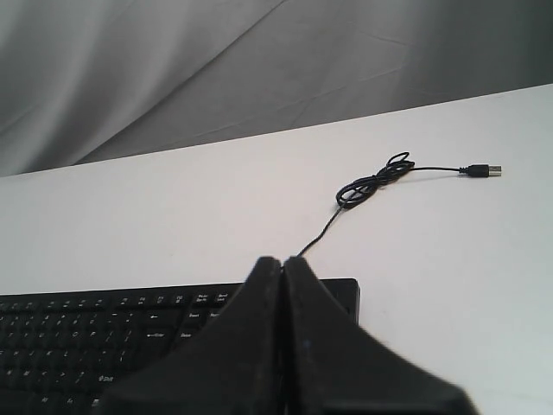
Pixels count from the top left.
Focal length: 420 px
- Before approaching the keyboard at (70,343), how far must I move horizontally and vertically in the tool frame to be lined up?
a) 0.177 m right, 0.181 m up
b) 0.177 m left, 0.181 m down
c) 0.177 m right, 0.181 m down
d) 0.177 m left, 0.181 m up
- b) 0.177 m left, 0.181 m down
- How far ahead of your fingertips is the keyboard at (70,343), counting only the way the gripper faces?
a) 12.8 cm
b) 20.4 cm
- b) 20.4 cm
